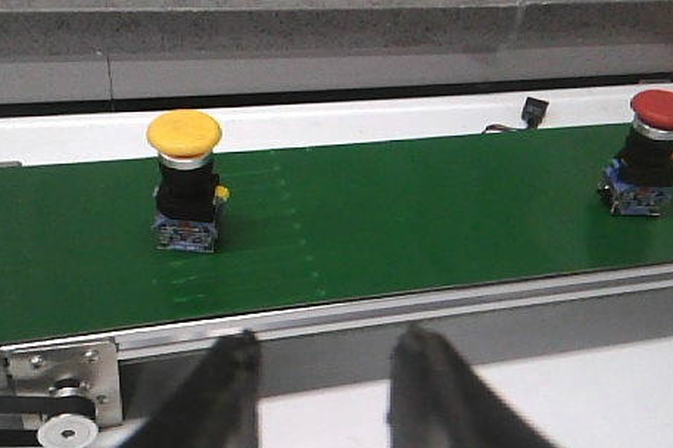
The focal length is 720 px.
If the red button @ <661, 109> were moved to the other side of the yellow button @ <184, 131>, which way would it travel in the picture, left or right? left
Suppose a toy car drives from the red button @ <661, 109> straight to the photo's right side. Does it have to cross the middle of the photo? no
